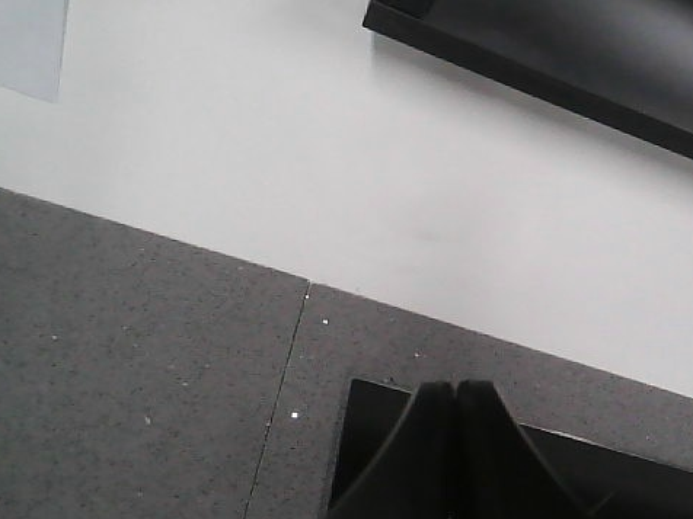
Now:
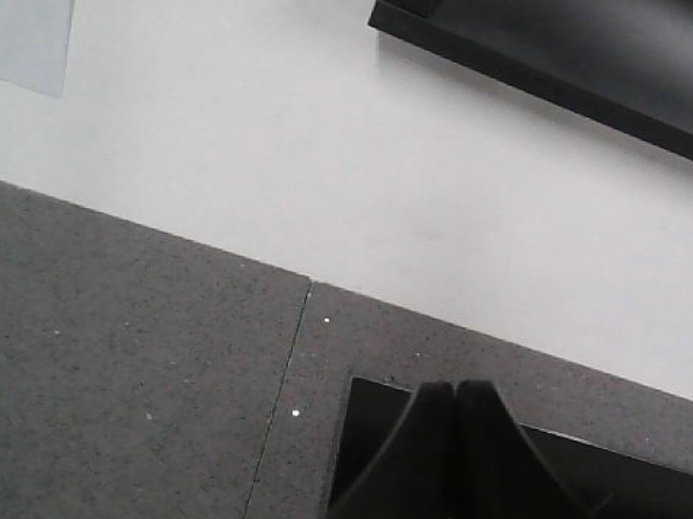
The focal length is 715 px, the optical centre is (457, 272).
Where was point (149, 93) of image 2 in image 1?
[144, 96]
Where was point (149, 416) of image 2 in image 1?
[148, 420]
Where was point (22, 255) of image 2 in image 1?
[19, 259]
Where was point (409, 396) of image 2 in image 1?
[409, 396]
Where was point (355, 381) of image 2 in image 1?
[354, 382]
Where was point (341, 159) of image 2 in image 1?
[338, 160]
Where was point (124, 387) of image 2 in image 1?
[123, 391]
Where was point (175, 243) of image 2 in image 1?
[173, 246]
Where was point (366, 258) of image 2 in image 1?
[364, 258]
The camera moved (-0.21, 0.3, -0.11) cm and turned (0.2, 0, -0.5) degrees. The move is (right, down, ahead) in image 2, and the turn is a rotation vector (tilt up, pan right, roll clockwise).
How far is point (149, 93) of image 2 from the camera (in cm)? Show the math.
Same point in image 1: (144, 96)
Lens distortion: small
With the camera's turn undone = (144, 96) rotated by (-0.2, 0, 0.5) degrees = (146, 96)
Parallax in x = 146 − 149 = -3 px, too small to triangulate
Depth by eye ≈ 57.5 cm
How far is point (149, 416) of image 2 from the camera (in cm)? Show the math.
Same point in image 1: (148, 420)
Lens distortion: small
With the camera's turn undone = (148, 420) rotated by (-0.2, 0, 0.5) degrees = (146, 420)
Parallax in y = 420 − 416 = 4 px, too small to triangulate
Depth by eye ≈ 55.4 cm
